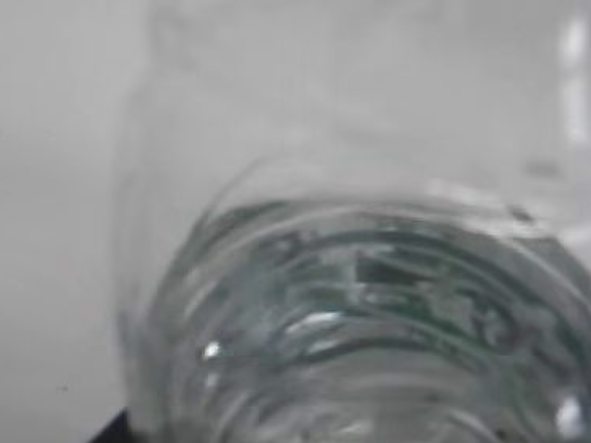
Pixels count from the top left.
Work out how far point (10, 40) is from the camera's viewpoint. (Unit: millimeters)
309 mm
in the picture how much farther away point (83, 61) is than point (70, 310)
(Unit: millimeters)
104 mm
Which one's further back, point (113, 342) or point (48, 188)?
point (48, 188)
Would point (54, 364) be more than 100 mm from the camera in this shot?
yep
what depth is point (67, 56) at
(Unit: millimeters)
302 mm
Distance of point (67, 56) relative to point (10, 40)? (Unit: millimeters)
25 mm
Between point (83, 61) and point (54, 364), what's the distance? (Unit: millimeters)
152 mm
